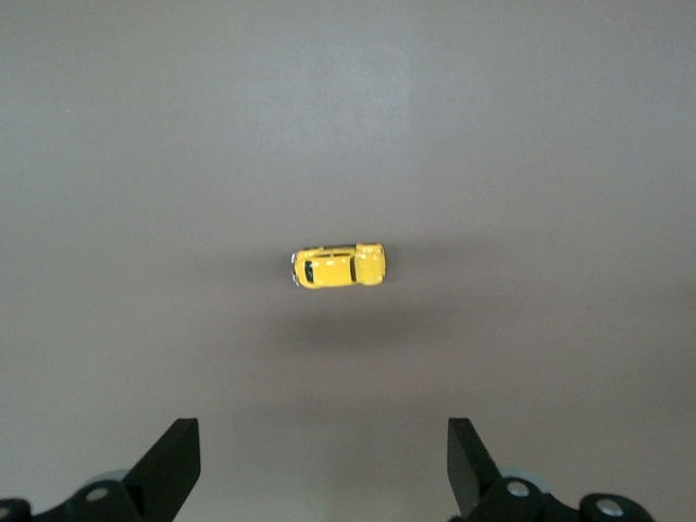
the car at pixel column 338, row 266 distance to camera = 474 mm.
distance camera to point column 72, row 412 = 554 mm.
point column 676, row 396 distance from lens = 537 mm.
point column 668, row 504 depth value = 573 mm.
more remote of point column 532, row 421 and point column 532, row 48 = Point column 532, row 421.
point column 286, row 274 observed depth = 508 mm.
